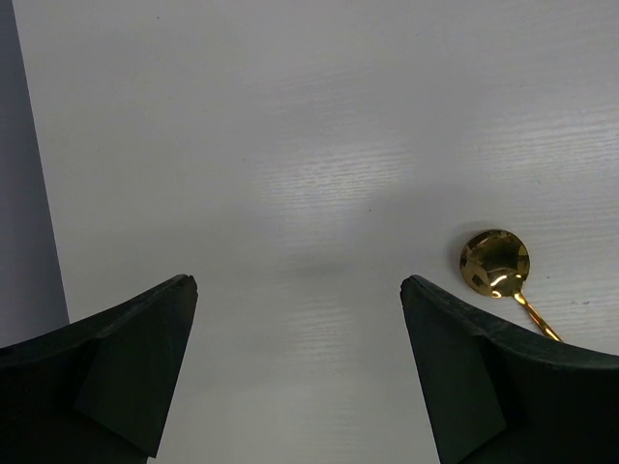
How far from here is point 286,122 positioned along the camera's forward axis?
0.811 ft

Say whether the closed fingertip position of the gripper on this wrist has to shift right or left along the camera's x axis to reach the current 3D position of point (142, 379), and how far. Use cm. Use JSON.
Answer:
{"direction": "left", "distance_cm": 4.1}

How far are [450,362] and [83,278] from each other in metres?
0.280

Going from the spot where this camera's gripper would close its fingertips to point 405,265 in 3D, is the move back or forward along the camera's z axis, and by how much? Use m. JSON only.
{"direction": "forward", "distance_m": 0.095}

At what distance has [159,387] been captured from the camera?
11.3 cm

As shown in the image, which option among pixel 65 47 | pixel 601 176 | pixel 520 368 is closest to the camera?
pixel 520 368

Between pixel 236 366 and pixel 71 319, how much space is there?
0.448 feet

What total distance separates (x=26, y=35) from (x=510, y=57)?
1.082ft

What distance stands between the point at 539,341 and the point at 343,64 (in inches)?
8.17

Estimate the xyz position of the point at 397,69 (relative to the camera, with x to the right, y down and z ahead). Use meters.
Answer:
(0.052, -0.104, 0.233)

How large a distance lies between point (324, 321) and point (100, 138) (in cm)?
20.6

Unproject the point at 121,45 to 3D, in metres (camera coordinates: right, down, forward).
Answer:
(-0.133, -0.133, 0.260)

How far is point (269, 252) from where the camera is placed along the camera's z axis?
258 millimetres

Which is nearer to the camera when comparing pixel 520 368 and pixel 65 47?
pixel 520 368

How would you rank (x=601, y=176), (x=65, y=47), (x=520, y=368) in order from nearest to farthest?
(x=520, y=368)
(x=601, y=176)
(x=65, y=47)

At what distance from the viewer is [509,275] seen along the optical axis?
0.211 meters

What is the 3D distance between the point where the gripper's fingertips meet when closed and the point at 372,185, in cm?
11.5

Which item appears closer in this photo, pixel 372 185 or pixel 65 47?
pixel 372 185

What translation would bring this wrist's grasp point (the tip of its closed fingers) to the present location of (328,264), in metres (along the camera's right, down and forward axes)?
(0.017, 0.002, 0.103)

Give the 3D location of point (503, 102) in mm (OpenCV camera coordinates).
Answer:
(115, -81, 225)

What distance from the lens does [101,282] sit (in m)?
0.282

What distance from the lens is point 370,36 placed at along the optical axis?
0.233 meters

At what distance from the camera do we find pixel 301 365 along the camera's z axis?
264 mm

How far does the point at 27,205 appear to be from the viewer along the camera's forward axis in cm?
29.3

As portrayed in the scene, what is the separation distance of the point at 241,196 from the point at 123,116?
0.340 ft

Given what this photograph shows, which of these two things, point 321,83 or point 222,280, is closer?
point 321,83

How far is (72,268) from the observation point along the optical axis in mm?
285
